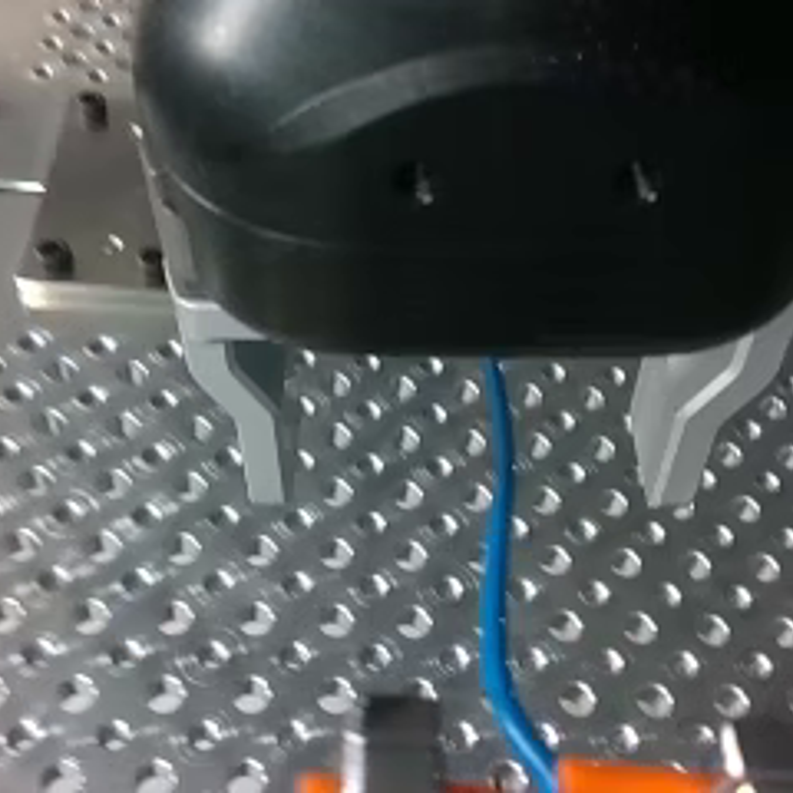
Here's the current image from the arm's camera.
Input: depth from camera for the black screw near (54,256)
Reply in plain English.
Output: I'd say 31 cm.
